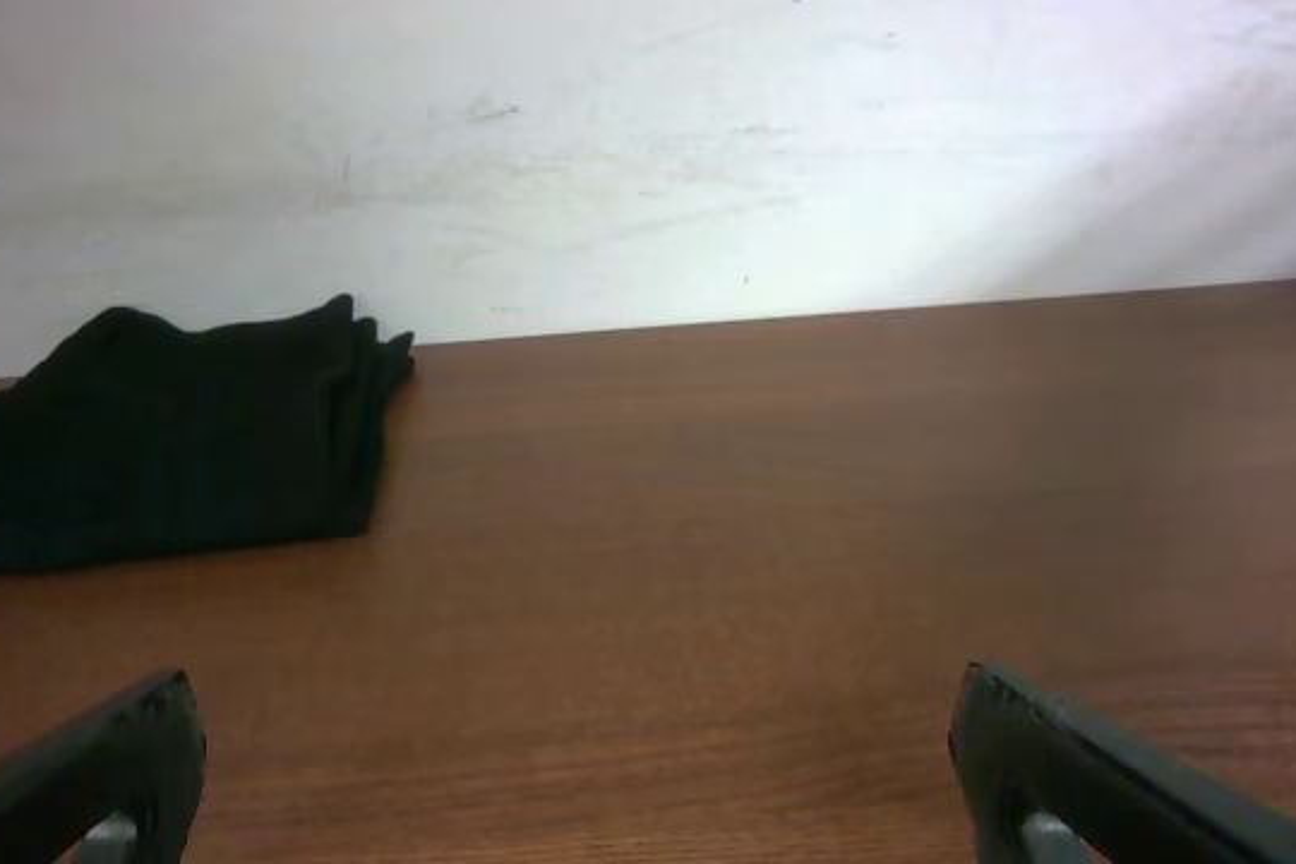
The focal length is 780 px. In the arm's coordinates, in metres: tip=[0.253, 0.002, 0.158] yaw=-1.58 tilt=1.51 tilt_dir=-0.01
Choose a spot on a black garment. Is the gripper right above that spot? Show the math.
Black garment: pixel (178, 442)
Spot straight below the gripper: below the picture
Error right in the picture ≈ -0.255 m
Error up in the picture ≈ 0.339 m
Picture right, in the arm's axes = (cos(yaw), sin(yaw)) = (cos(-1.58), sin(-1.58)) = (-0.009, -1.000)
Picture up, in the arm's axes = (-sin(yaw), cos(yaw)) = (1.000, -0.009)
Move = error right × picture right + error up × picture up = -0.255 × (-0.009, -1.000) + 0.339 × (1.000, -0.009) = (0.341, 0.252) m
New position = tip + move = (0.253, 0.002) + (0.341, 0.252) = (0.594, 0.254) m
Distance to move = √(0.341² + 0.252²) = 0.424 m
Lined up (within 0.02 m)? 0.424 ≥ 0.02, so no
